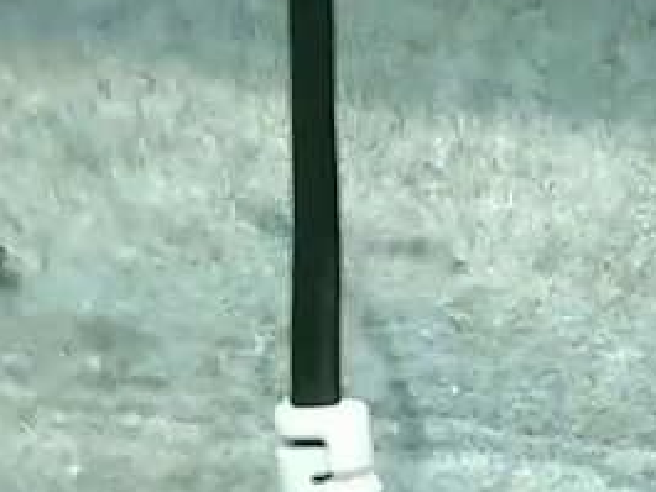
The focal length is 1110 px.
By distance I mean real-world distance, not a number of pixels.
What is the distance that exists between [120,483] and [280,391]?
1.35 inches

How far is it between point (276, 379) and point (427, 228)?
0.137 ft

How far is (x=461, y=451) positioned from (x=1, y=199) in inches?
3.88

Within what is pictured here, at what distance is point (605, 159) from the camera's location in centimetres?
22.4

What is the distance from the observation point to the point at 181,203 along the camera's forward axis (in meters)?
0.215

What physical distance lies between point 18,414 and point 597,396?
4.39 inches

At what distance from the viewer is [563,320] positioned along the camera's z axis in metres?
0.220

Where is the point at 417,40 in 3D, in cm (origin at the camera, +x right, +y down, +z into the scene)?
(1.8, -4.0, 22.3)

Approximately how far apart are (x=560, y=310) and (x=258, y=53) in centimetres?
7.7

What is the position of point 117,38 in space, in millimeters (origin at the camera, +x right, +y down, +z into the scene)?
(-39, -38, 217)

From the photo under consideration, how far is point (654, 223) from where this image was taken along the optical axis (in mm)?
224

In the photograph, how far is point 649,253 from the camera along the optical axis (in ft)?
0.732

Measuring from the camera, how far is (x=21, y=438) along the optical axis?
0.687ft

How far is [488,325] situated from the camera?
219 mm

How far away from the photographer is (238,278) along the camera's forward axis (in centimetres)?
21.5

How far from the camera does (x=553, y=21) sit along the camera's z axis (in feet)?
0.741

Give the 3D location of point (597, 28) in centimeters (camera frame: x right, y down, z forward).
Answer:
(5.4, -4.4, 22.7)

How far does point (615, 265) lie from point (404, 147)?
0.160ft
